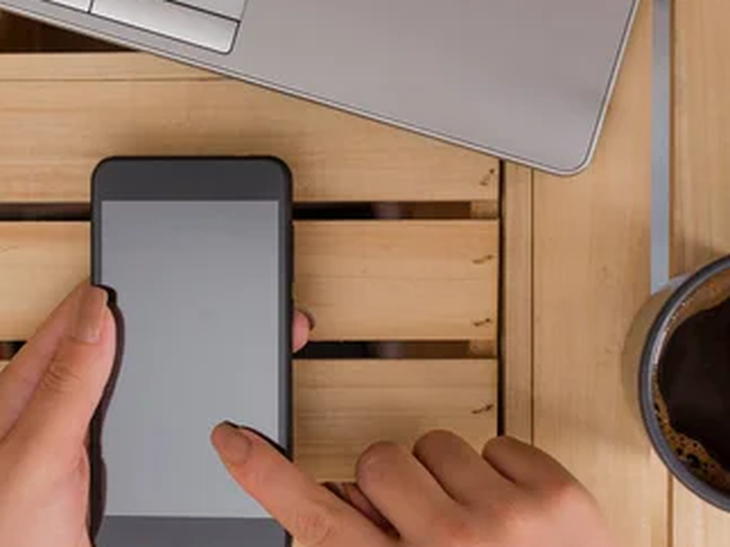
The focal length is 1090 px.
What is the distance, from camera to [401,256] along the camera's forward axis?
1.84 ft

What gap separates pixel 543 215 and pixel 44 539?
0.30 metres

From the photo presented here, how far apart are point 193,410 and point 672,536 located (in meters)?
0.25

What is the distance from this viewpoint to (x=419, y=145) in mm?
558

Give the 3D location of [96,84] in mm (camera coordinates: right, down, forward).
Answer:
(-138, -97, 553)

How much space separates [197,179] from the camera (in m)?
0.54

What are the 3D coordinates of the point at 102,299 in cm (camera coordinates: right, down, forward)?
(-13, 1, 53)

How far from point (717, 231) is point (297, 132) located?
22 cm

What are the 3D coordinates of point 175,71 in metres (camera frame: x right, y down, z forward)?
(-0.10, -0.10, 0.55)

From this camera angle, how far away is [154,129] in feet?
1.82

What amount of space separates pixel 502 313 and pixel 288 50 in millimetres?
171

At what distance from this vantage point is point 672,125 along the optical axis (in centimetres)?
55

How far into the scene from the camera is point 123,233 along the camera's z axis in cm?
54

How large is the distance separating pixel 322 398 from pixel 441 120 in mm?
157

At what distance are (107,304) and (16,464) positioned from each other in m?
0.09

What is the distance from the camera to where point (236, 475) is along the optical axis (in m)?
0.51

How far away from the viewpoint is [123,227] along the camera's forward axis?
0.54 metres

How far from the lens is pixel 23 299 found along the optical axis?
21.9 inches
